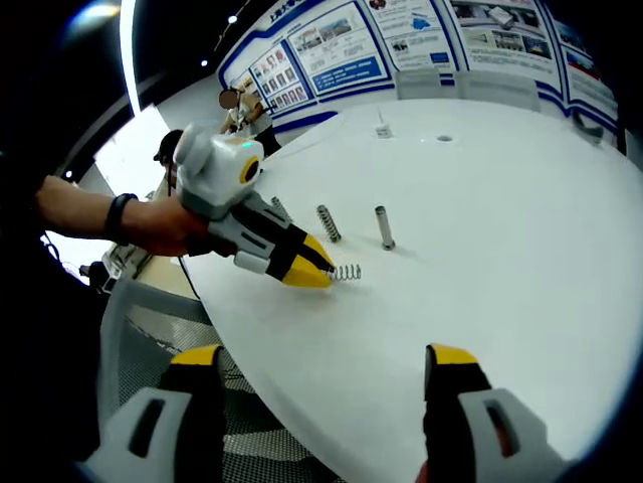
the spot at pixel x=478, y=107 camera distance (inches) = 20.6
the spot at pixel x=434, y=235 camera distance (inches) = 9.4
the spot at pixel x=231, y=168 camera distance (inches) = 5.8
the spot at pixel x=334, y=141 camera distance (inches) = 25.2
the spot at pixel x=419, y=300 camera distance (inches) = 7.6
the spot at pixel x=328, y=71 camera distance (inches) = 77.0
